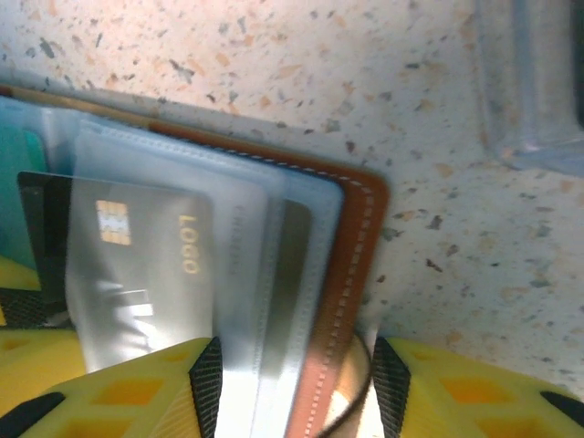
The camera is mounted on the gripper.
What's farther from the viewpoint: the point at (39, 242) or the point at (303, 87)? point at (39, 242)
What's the z-distance of the point at (362, 85) from the camera, in cm? 7.0
Quick check: how far is the point at (362, 85) from the point at (39, 242), in cm? 9.1
i need the depth for the point at (500, 329)
Use cm. 7.9
Camera-to-point at (417, 222) range, in cm? 7.7
what is distance of the point at (322, 297) to the camera
Use cm. 8.6
